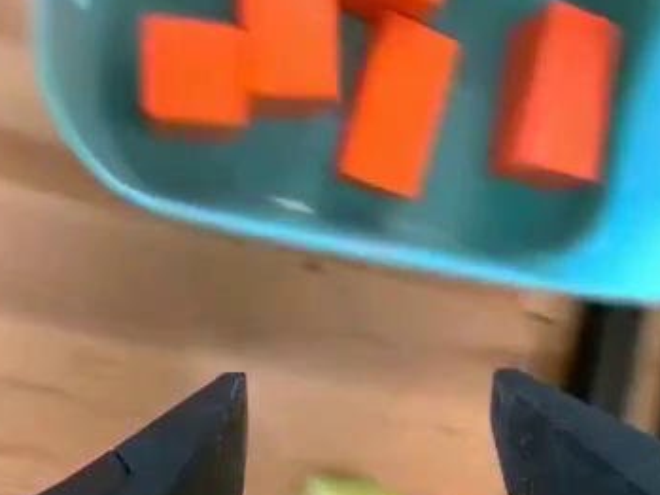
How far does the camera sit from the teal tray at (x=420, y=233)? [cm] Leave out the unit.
24.8
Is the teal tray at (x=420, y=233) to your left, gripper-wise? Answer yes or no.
No
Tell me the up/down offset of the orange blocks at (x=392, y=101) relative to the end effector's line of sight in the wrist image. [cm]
up by 4.2
